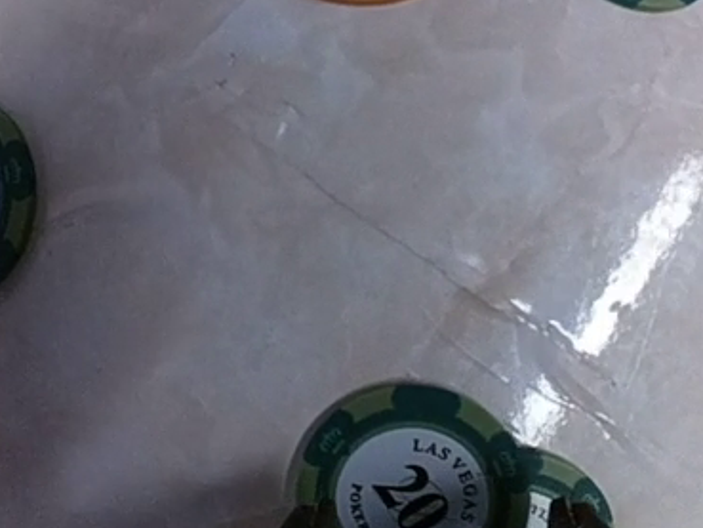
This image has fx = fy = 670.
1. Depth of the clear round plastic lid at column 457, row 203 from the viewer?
I can't tell, because I don't see any clear round plastic lid.
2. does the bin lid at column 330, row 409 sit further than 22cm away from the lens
I can't spot any bin lid.
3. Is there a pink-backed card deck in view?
no
